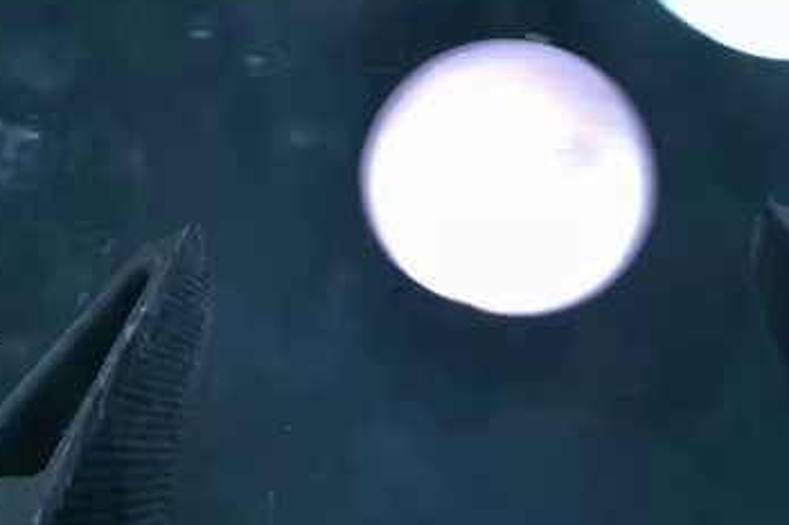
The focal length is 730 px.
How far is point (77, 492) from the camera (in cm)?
7.5
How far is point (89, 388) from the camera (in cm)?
8.7
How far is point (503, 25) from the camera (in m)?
0.19
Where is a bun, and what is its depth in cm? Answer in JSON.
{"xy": [508, 176], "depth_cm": 16.8}
